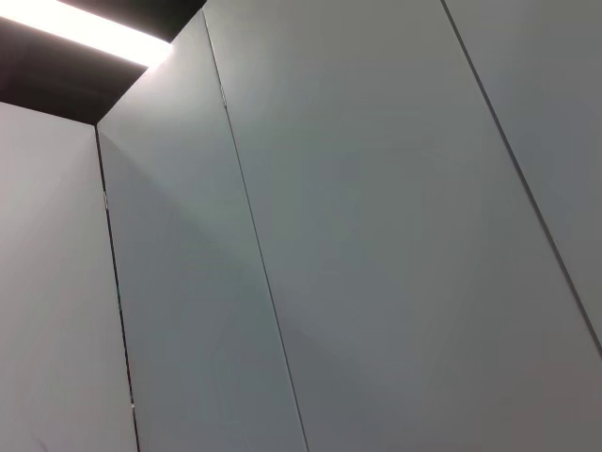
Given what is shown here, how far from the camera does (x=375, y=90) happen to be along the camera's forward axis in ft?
2.209

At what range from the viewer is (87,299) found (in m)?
1.036

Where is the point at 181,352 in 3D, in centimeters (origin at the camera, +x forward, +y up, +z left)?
(93.4, -20.5, 20.7)

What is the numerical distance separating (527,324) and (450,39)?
30.2 cm

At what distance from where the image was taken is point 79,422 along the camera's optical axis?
0.933 meters

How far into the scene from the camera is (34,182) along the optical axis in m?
1.053

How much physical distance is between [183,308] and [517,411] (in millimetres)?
565

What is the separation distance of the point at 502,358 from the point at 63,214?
2.754ft

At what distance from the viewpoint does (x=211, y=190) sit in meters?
0.902

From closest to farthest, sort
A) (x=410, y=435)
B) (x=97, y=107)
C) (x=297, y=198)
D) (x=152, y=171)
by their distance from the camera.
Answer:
(x=410, y=435)
(x=297, y=198)
(x=152, y=171)
(x=97, y=107)

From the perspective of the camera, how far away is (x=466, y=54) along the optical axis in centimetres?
59.2

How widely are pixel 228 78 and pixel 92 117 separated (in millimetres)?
2033

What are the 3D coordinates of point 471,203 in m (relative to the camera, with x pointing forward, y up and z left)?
(0.579, 0.024, -0.166)

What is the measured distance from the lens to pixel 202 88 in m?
0.935

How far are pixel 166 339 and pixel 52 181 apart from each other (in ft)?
1.262

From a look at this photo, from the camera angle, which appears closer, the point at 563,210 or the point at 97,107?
the point at 563,210

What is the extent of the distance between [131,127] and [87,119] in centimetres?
176.6

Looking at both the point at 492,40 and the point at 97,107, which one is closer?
the point at 492,40

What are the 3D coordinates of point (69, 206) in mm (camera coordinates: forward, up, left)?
(1088, 39, 451)

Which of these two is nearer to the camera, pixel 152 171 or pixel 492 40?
pixel 492 40

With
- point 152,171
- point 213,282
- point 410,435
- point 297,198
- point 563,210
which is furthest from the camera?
point 152,171

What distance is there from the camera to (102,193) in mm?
1155

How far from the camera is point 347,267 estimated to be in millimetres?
692
